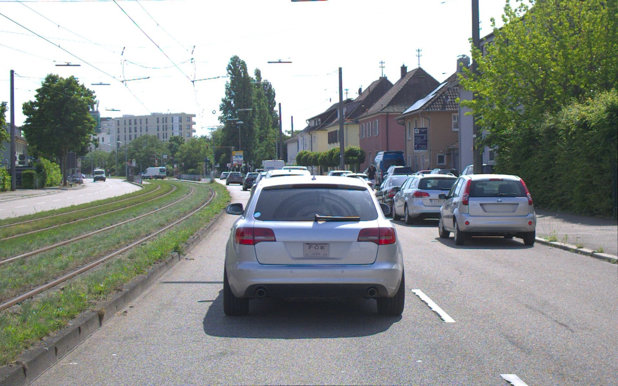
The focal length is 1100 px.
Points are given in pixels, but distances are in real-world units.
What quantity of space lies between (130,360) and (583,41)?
105 feet

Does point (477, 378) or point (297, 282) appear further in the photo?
point (297, 282)

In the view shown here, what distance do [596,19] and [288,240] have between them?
30934 millimetres

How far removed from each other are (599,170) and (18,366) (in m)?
27.0

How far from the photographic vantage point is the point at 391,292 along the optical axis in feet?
33.4

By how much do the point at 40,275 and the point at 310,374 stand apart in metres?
6.74

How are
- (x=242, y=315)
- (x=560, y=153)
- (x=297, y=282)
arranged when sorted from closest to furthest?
(x=297, y=282) → (x=242, y=315) → (x=560, y=153)

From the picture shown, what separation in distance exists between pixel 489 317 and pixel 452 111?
69265 millimetres

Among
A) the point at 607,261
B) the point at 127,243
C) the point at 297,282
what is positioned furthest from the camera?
the point at 127,243

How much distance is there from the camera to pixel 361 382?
318 inches

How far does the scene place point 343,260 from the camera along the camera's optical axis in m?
10.3

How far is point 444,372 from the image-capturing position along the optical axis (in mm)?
8423

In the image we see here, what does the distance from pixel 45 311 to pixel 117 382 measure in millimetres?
2779

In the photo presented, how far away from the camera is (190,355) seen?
9.13 m

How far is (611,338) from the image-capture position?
10218mm

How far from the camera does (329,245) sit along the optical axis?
10.2 metres

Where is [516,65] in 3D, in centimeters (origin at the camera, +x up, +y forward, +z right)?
(464, 4147, 786)

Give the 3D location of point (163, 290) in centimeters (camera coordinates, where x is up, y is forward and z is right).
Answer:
(-129, 1412, -183)

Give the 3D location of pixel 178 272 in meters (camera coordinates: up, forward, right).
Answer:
(-1.24, 16.56, -1.93)

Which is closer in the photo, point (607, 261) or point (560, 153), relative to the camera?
point (607, 261)

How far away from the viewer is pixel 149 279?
46.0 feet

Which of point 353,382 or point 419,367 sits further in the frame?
point 419,367

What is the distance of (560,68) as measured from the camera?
143ft
